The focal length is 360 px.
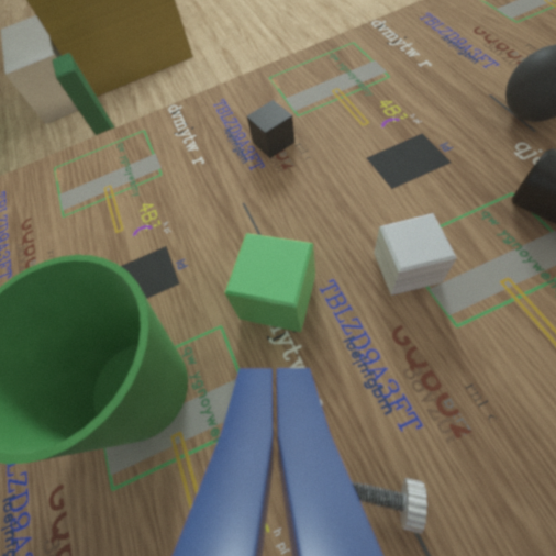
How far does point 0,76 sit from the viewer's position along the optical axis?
182.1 centimetres

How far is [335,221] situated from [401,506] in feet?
0.519

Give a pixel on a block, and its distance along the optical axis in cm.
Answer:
[273, 281], 17.9 cm

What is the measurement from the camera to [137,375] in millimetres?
124

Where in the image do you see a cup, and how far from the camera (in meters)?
[66,365], 0.182 meters

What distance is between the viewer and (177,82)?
1593 mm

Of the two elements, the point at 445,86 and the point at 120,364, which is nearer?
the point at 120,364

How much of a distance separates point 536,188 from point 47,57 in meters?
1.764

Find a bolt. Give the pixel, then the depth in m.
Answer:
[399, 501], 0.150 m

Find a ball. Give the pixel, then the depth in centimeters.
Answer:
[542,84], 22.6 centimeters

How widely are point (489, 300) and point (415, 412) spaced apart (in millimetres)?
74

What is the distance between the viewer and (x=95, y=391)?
0.197m

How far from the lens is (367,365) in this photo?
0.626ft

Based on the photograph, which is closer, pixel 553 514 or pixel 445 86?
pixel 553 514

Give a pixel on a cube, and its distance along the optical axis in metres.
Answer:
[413, 254], 0.186 metres

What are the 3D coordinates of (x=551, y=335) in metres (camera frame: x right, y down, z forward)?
(0.137, 0.029, 0.187)

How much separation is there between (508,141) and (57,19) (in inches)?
67.33

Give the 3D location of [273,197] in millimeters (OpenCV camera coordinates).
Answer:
(-4, -55, 253)

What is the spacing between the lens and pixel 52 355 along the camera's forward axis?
17.4cm

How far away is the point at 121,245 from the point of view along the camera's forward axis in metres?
0.250

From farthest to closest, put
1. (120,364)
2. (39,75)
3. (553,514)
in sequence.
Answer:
(39,75) → (120,364) → (553,514)

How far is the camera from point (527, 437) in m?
0.167
